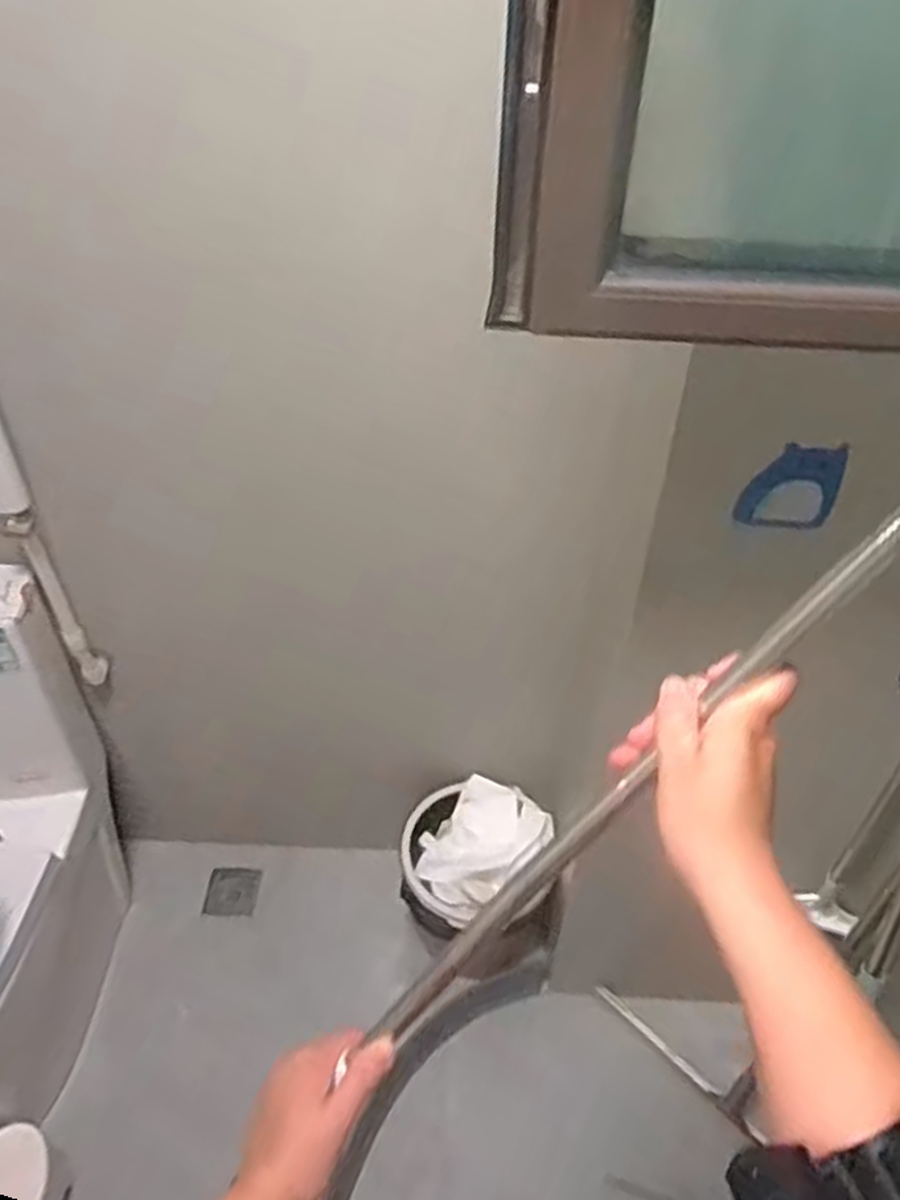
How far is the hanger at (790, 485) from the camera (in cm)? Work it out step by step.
Edge pixels: (732, 518), (849, 446)
Physical size ≈ 12.3 cm
Apparent size = √((849 - 732)² + (518 - 446)²) = 137 px
Focal length ≈ 920 px
Depth = focal length × physical size / apparent size = 920 × 12.3 / 137 = 82.6 cm
